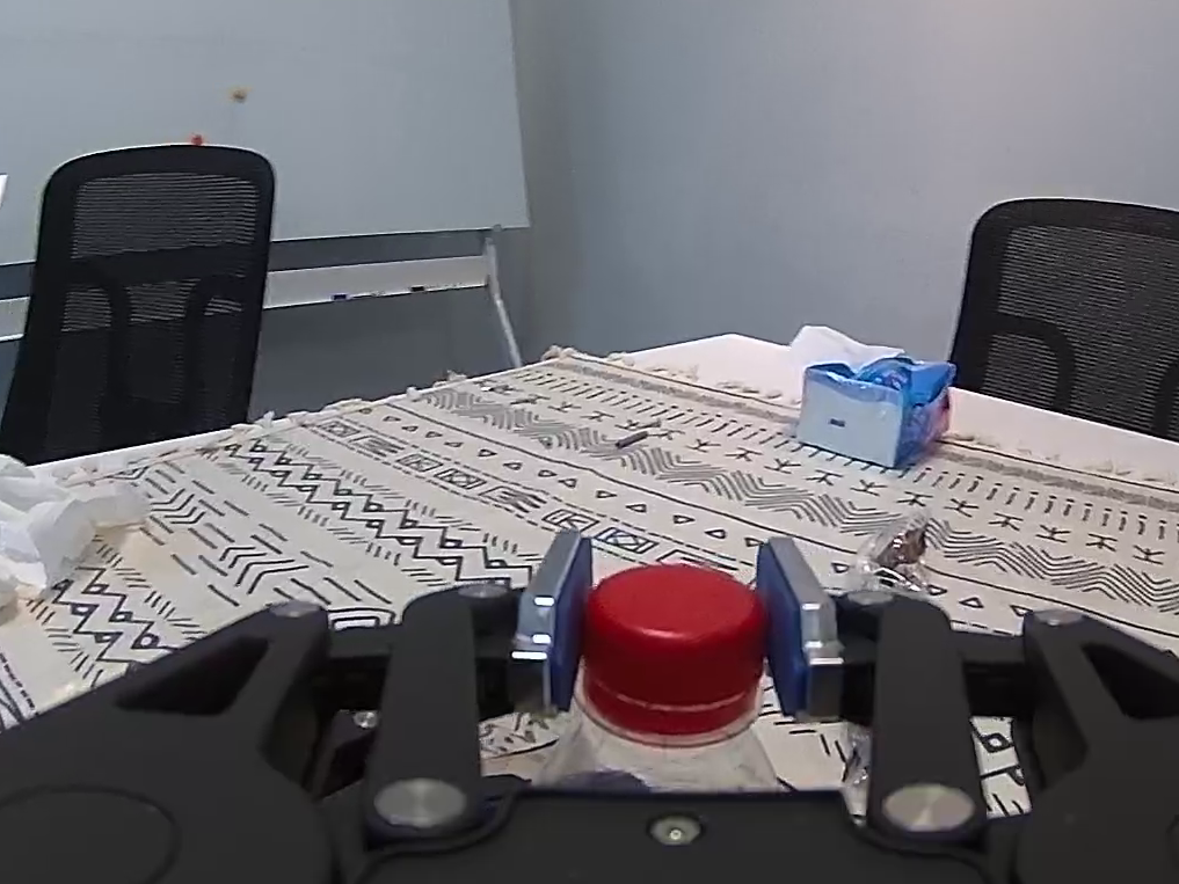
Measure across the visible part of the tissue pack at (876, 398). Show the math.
Physical size ≈ 9.2 cm
Endpoints: (868, 462), (882, 358)
Size in the image = √((882 - 868)² + (462 - 358)²) = 105 px
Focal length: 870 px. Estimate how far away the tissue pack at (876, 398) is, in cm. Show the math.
Distance = focal length × physical size / size in the image = 870 × 9.2 / 105 = 76.2 cm
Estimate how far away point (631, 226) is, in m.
2.289
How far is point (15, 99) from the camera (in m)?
1.322
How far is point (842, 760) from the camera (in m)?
0.332
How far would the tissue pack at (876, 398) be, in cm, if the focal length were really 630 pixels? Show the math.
Distance = focal length × physical size / size in the image = 630 × 9.2 / 105 = 55.2 cm
